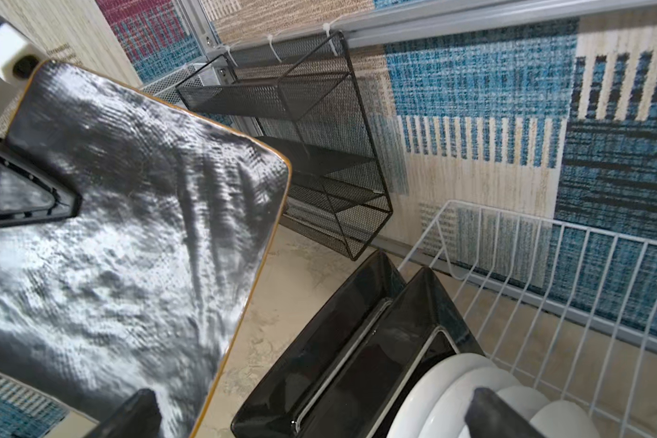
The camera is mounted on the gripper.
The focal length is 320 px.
[INFO] the plate at pixel column 421, row 400 lateral side relative to the gripper: right
[INFO] the plate at pixel column 421, row 400 approach-axis distance ahead of gripper: 4.3 inches
